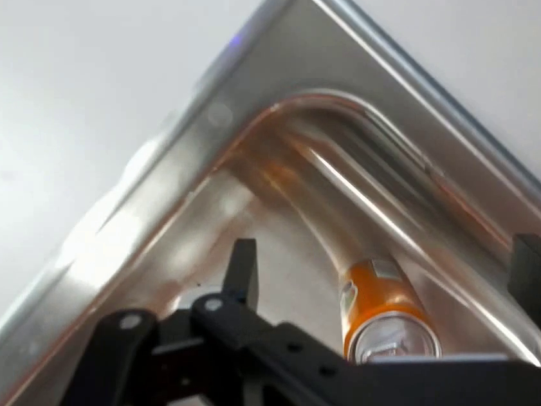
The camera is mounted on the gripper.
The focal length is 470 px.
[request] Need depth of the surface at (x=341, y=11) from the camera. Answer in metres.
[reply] 0.230
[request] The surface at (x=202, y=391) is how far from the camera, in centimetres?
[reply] 11.7
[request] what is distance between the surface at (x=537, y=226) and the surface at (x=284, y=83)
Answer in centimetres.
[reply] 15.1
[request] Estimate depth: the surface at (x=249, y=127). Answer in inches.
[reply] 9.5
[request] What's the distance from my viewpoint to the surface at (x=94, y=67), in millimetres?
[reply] 250
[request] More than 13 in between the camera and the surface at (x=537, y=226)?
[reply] No
